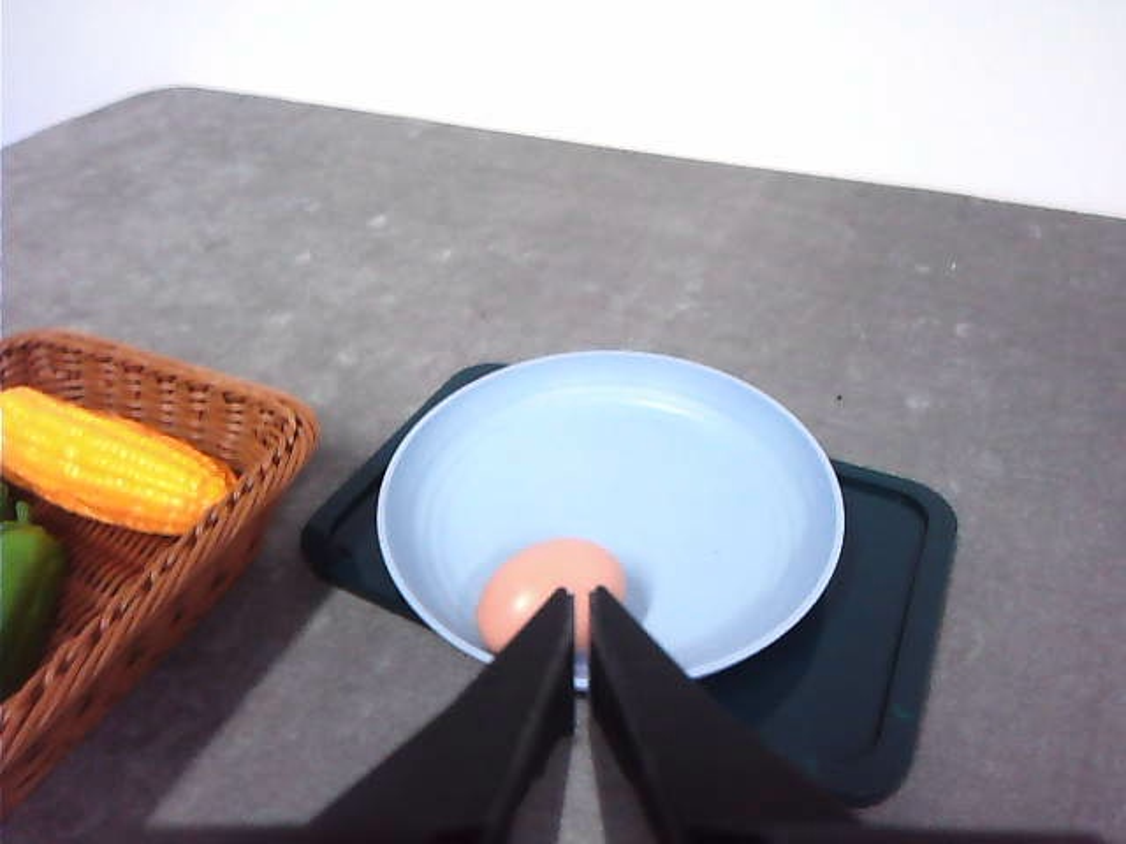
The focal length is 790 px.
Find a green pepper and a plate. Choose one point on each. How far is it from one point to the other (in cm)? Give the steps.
Green pepper: at (32, 558), depth ≈ 30.6 cm
Plate: at (658, 458), depth ≈ 39.1 cm
Offset in the image plane ≈ 25.1 cm
Depth offset = 39.1 - 30.6 = 8.5 cm
Total distance = sqrt(offset in the image plane^2 + depth offset^2) = sqrt(25.1^2 + 8.5^2) = 26.5 cm
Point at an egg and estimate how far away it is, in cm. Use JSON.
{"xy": [581, 567], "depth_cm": 29.5}
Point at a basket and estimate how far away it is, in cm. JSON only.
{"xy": [138, 589], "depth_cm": 27.1}
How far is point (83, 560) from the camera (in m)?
0.35
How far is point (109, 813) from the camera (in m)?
0.28
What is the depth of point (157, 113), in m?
0.82
